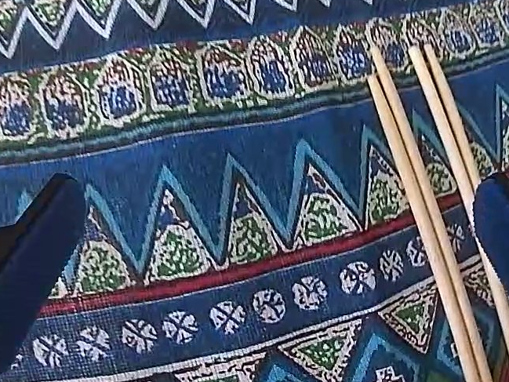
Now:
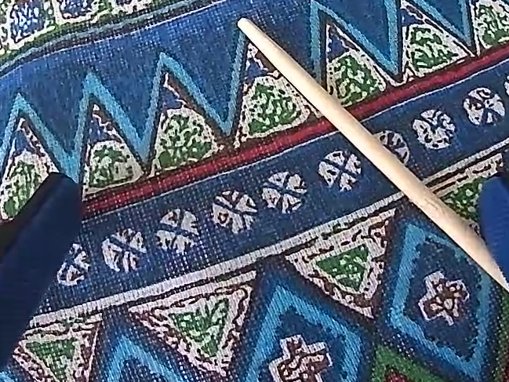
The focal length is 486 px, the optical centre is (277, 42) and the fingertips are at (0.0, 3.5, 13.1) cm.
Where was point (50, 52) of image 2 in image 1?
out of view
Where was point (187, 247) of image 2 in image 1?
[100, 357]
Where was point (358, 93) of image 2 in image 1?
[253, 254]
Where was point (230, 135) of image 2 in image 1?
[141, 273]
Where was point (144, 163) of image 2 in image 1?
[69, 284]
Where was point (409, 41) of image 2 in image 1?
[306, 210]
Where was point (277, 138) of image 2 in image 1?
[180, 283]
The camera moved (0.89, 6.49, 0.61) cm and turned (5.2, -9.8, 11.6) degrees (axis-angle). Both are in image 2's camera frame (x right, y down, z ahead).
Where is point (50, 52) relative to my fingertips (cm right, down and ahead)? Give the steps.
Same point in image 1: out of view, so can't triangulate
Estimated depth ≈ 14.0 cm
Right of the camera ≈ -7.1 cm
Down from the camera ≈ 0.3 cm
From the fingertips = (right, down, depth) − fingertips = (-7.1, 0.3, 14.0) − (0.0, 3.5, 13.1) = (-7.1, -3.2, 0.9) cm
Between the fingers? no
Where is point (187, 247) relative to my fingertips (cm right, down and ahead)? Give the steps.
Same point in image 1: (100, 357)
Lens distortion: too large to triangulate
Estimated depth ≈ 10.9 cm
Right of the camera ≈ -2.2 cm
Down from the camera ≈ 5.0 cm
From the fingertips = (right, down, depth) − fingertips = (-2.2, 5.0, 10.9) − (0.0, 3.5, 13.1) = (-2.2, 1.5, -2.2) cm
Between the fingers? maybe
